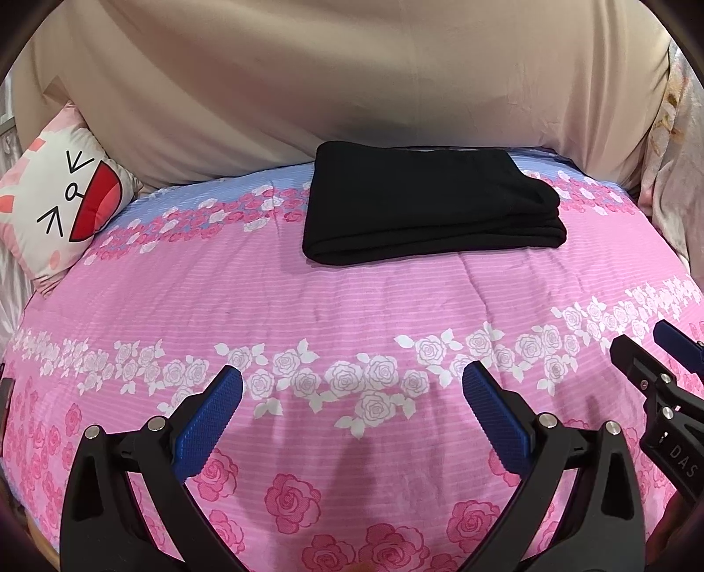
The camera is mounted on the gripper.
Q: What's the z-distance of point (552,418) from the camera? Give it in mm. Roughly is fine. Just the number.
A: 61
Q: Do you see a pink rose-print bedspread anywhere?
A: yep
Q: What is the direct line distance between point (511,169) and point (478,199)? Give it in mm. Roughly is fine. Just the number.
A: 117
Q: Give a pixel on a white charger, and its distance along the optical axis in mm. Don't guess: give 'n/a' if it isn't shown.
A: n/a
